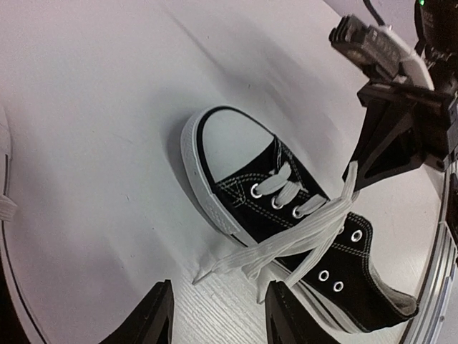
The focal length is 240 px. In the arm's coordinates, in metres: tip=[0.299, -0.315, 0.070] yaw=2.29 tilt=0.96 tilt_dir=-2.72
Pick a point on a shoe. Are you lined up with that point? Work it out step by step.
Shoe: at (261, 197)
Spot straight below the gripper: (182, 285)
Offset right in the picture ≈ 0.041 m
Offset up in the picture ≈ 0.057 m
Picture right, in the arm's axes = (cos(yaw), sin(yaw)) = (cos(2.29), sin(2.29)) = (-0.659, 0.752)
Picture up, in the arm's axes = (-sin(yaw), cos(yaw)) = (-0.752, -0.659)
Move = offset right × picture right + offset up × picture up = 0.041 × (-0.659, 0.752) + 0.057 × (-0.752, -0.659) = (-0.070, -0.007) m
New position = tip + move = (0.299, -0.315) + (-0.070, -0.007) = (0.229, -0.322) m
Distance to move = √((-0.070)² + (-0.007)²) = 0.070 m
Lined up (within 0.02 m)? 0.070 ≥ 0.02, so no
